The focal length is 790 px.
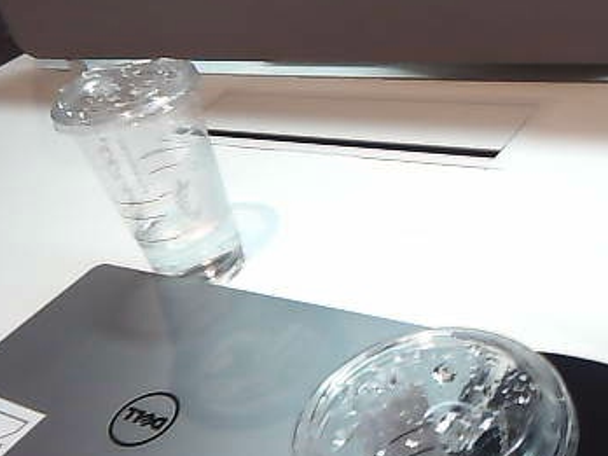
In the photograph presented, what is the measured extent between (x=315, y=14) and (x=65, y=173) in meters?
0.297

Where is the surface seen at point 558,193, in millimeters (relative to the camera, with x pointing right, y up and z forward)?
(182, 26, 559)

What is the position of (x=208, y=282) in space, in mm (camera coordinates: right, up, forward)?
(-67, -39, 573)

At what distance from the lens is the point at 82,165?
0.843 meters

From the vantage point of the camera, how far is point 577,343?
42.5 centimetres

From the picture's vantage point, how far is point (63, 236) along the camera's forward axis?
714mm

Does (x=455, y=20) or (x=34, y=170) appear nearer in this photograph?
(x=455, y=20)

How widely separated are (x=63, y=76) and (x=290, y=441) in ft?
2.829

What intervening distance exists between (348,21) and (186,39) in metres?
0.233

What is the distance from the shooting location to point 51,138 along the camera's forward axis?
3.065ft

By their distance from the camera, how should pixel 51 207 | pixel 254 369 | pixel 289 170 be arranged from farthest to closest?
1. pixel 51 207
2. pixel 289 170
3. pixel 254 369

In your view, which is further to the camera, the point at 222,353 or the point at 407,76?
the point at 407,76

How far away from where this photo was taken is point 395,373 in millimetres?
282

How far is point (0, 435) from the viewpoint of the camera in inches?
18.44

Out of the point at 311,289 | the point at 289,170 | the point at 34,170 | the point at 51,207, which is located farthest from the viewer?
the point at 34,170

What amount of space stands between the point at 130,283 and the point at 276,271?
0.338ft

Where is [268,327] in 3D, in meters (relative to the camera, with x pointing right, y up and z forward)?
(-0.022, -0.061, 0.485)

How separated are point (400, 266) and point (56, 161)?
0.476 m

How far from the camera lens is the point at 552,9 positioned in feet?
2.172

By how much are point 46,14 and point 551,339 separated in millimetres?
848

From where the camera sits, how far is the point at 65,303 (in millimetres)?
577

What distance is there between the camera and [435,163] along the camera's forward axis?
644 mm

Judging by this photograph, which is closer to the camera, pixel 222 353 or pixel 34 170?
pixel 222 353
